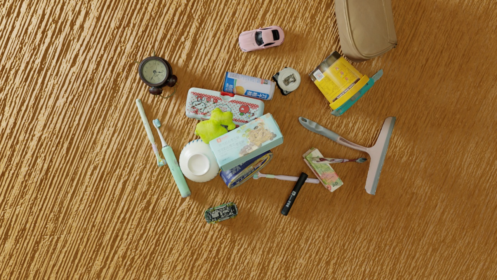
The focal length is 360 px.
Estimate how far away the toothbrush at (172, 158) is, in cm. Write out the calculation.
Edge pixels: (153, 120), (187, 196)
True size across the line of sight ≈ 22.5 cm
Size in pixels = sqrt((187 - 153)^2 + (196 - 120)^2) = 83 px
Depth = focal length * true size / size in pixels = 360 * 22.5 / 83 = 97.6 cm
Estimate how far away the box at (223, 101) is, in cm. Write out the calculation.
Edge pixels: (186, 101), (263, 114)
True size across the line of sight ≈ 20.4 cm
Size in pixels = sqrt((263 - 186)^2 + (114 - 101)^2) = 78 px
Depth = focal length * true size / size in pixels = 360 * 20.4 / 78 = 94.2 cm
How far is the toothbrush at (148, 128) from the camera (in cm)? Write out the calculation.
Edge pixels: (139, 98), (162, 166)
True size across the line of sight ≈ 19.0 cm
Size in pixels = sqrt((162 - 139)^2 + (166 - 98)^2) = 72 px
Depth = focal length * true size / size in pixels = 360 * 19.0 / 72 = 95.0 cm
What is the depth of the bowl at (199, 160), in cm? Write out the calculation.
Edge pixels: (189, 142), (208, 181)
True size across the line of sight ≈ 11.4 cm
Size in pixels = sqrt((208 - 189)^2 + (181 - 142)^2) = 43 px
Depth = focal length * true size / size in pixels = 360 * 11.4 / 43 = 95.4 cm
